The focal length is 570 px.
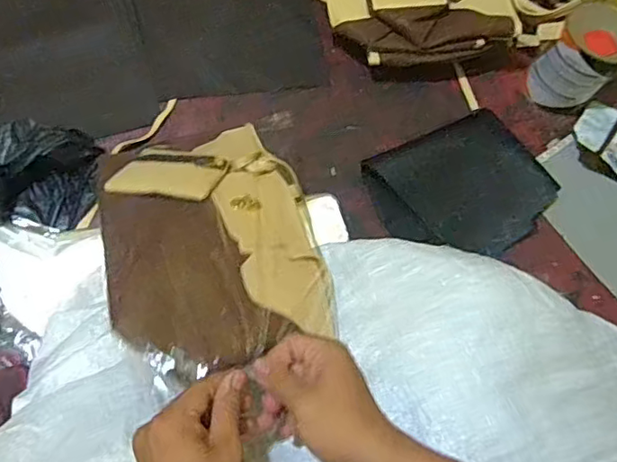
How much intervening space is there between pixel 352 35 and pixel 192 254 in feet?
1.490

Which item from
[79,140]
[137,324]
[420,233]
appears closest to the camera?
[137,324]

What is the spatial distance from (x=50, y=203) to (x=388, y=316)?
1.467 ft

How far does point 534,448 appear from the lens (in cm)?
52.6

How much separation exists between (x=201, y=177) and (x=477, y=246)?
0.380 meters

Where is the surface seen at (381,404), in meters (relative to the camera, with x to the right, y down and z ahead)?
(0.061, 0.144, 0.525)

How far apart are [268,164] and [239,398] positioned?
12.58 inches

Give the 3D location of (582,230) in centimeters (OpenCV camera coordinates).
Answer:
(36.5, -0.8, 80.6)

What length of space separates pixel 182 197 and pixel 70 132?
0.222 m

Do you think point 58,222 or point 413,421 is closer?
point 413,421

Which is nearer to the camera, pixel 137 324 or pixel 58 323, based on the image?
pixel 137 324

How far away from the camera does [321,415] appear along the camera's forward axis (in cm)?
44.9

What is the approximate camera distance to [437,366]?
1.763 ft

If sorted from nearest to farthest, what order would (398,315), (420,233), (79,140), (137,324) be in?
(137,324)
(398,315)
(79,140)
(420,233)

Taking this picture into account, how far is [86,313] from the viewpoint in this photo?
644 mm

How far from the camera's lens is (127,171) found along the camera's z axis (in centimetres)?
63.8

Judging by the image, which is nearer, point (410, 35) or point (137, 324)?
point (137, 324)

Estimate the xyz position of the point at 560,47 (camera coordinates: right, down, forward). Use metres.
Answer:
(0.347, -0.258, 0.783)

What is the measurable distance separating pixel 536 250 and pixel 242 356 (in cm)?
47.8

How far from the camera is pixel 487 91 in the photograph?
870 millimetres

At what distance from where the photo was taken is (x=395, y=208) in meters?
0.792

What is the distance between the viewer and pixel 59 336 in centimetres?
63.0

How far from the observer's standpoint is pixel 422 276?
59.2 centimetres
